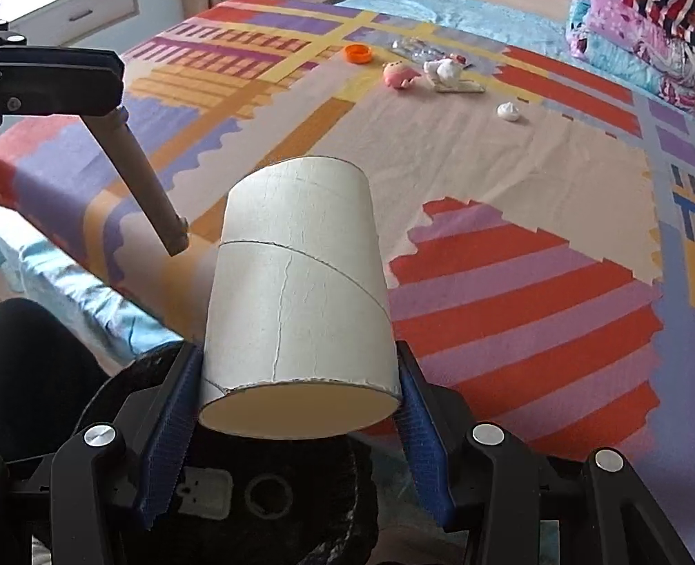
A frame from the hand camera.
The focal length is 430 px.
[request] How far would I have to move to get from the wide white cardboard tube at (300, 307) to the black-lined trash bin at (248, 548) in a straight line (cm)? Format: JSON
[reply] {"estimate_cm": 37}
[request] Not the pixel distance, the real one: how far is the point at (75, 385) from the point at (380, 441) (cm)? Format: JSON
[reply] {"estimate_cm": 38}
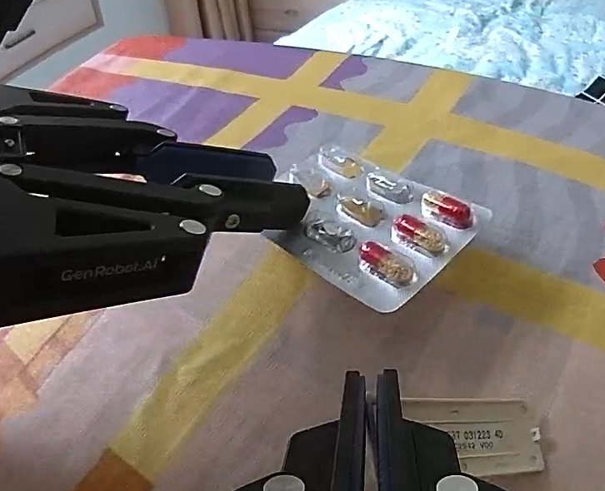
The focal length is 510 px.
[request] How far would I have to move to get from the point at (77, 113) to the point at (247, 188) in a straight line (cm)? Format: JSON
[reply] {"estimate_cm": 7}
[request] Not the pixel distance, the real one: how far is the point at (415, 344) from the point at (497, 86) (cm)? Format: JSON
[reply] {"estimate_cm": 19}
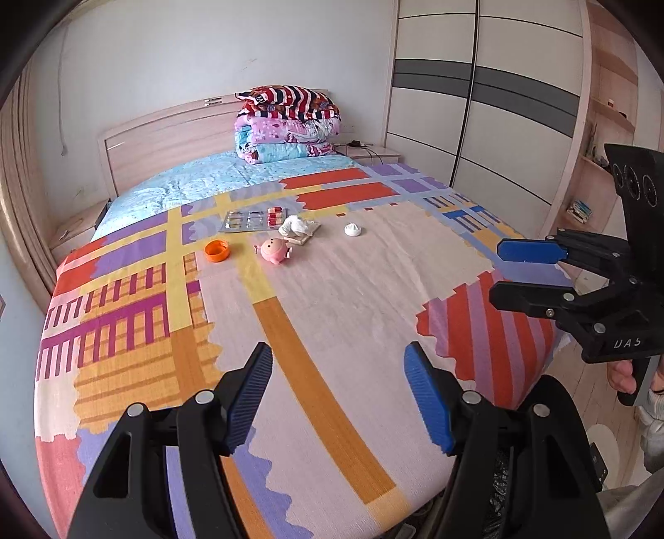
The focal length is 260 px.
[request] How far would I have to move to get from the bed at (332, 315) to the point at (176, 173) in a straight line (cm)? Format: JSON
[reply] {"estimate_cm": 174}
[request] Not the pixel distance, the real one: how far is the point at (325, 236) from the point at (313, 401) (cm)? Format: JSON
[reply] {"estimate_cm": 21}
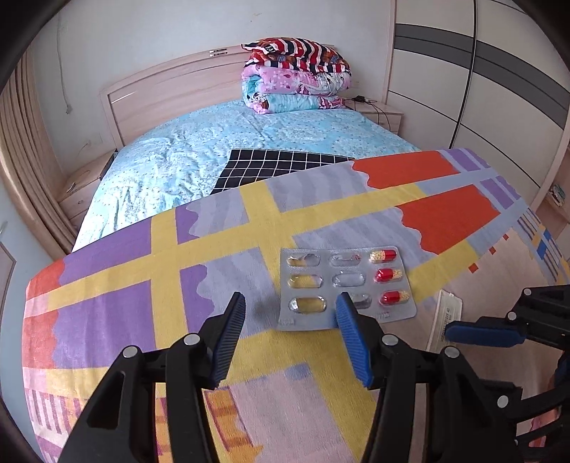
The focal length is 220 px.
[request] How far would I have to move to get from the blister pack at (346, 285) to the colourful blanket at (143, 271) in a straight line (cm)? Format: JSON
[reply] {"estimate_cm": 16}
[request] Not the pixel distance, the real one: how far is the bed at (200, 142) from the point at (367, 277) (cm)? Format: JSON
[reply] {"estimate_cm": 104}
